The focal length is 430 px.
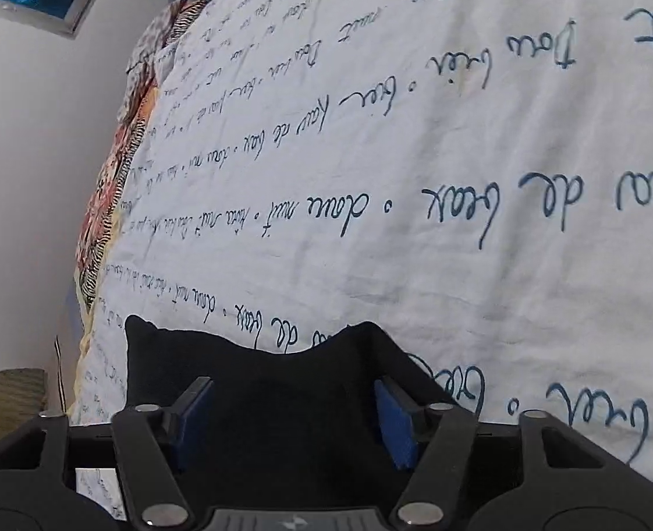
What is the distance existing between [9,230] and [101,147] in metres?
0.604

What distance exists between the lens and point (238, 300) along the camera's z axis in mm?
293

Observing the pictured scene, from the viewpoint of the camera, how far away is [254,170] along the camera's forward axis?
13.11 inches

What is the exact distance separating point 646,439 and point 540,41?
160mm

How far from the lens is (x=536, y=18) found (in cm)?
16.0

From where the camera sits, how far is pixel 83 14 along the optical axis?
1641mm

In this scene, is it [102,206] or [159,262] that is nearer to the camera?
[159,262]

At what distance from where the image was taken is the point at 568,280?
5.10 inches

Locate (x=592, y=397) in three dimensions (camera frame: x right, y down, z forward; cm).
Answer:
(8.1, 3.8, 11.0)

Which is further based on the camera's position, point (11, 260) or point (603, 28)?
point (11, 260)

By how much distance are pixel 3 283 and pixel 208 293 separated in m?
2.002

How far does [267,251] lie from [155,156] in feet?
1.473

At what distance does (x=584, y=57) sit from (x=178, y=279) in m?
0.369

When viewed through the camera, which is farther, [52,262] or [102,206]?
[52,262]

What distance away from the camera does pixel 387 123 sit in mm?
225

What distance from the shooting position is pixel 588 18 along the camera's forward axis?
139 millimetres

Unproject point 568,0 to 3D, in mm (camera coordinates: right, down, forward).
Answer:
(110, -120, 148)

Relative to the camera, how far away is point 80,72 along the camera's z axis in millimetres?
1706

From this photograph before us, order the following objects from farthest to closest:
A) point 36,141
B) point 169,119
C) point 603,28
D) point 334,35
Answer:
point 36,141
point 169,119
point 334,35
point 603,28

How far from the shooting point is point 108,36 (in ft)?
5.691

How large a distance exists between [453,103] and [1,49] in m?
2.251

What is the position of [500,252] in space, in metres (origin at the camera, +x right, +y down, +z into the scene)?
(0.065, -0.005, 0.153)

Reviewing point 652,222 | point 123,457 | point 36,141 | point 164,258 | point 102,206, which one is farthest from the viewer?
point 36,141
